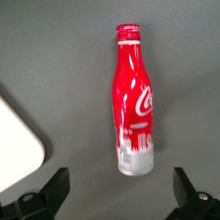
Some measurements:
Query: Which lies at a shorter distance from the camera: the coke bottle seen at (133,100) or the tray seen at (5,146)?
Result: the coke bottle
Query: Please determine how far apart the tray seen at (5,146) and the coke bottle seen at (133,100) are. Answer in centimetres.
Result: Approximately 21 centimetres.
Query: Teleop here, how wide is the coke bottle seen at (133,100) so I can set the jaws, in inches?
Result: About 2 inches, judging by the image.
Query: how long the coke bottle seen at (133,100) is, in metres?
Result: Around 0.18 metres, longest side.
